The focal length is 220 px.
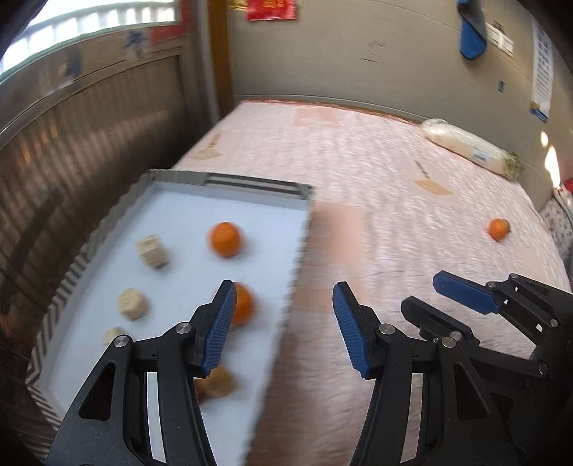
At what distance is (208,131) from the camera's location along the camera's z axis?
65.5cm

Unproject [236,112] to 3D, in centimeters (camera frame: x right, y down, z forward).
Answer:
(-12.1, -31.3, 49.7)

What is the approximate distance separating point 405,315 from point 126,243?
0.285 m

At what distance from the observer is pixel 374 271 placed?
0.197 metres

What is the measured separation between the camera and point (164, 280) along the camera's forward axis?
187 millimetres

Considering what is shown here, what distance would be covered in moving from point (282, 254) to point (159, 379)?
0.545 ft

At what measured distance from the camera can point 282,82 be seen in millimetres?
627

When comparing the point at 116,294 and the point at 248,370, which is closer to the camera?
the point at 248,370

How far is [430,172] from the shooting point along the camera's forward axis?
1.068 feet

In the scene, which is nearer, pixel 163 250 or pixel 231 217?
pixel 163 250

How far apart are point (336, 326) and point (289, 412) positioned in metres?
0.078

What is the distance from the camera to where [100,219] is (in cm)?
30.4

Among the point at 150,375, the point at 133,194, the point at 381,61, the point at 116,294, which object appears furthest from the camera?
the point at 381,61

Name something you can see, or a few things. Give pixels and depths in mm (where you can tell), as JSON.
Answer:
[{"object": "tray", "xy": [251, 186], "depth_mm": 241}, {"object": "ribbed metal panel", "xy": [90, 143]}, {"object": "yellowish fruit", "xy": [220, 384], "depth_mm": 117}, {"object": "bed", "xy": [394, 201], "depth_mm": 266}]

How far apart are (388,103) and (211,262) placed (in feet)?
2.493

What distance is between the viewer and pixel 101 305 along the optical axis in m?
0.161

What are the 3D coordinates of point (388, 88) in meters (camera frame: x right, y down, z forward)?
(0.356, -0.492, 0.563)

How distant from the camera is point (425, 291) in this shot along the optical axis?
179 mm
